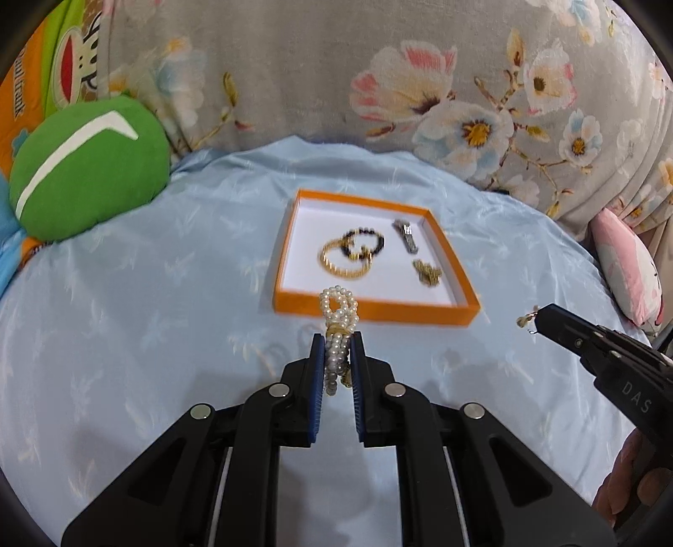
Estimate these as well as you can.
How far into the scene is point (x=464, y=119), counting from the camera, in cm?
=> 38.8 cm.
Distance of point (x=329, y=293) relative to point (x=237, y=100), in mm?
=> 421 mm.
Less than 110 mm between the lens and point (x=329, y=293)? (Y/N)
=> N.
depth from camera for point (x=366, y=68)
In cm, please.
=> 33.0 cm.
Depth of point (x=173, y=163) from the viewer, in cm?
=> 43.3 cm.
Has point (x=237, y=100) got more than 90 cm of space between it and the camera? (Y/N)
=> N.
